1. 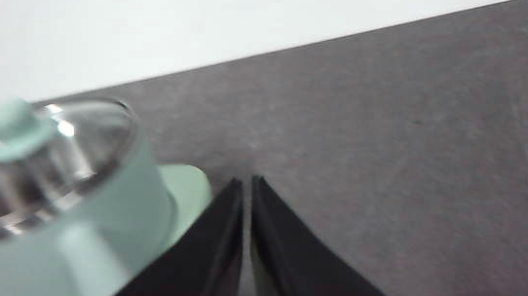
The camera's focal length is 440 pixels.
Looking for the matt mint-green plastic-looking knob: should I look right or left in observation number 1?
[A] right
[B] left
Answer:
B
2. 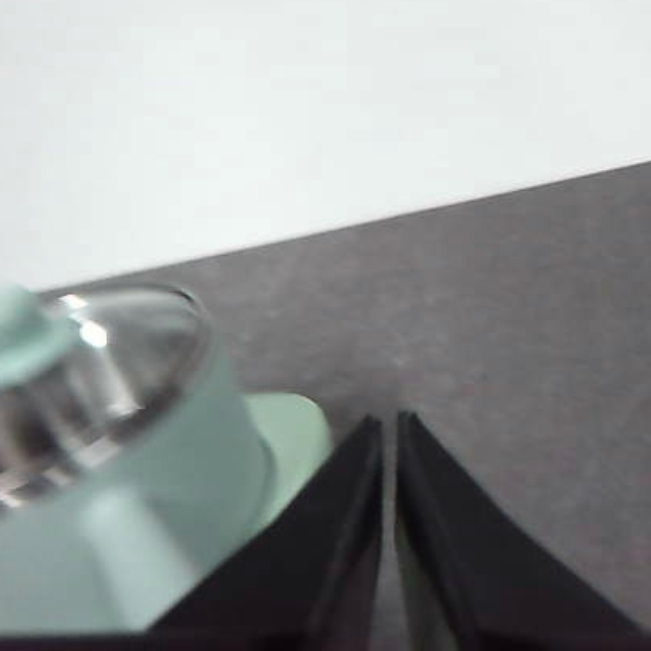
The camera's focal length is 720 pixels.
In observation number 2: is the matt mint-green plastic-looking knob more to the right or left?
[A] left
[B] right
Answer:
A
